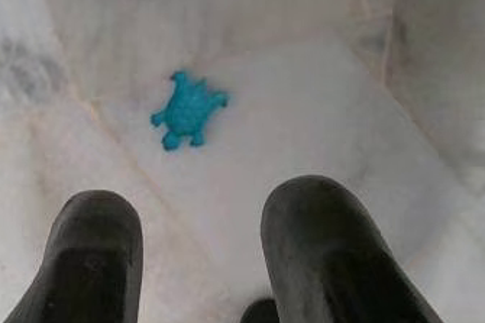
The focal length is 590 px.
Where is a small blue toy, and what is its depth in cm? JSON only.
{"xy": [191, 106], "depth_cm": 67.9}
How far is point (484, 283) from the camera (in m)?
0.67
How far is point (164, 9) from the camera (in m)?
0.71
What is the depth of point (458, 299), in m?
0.66
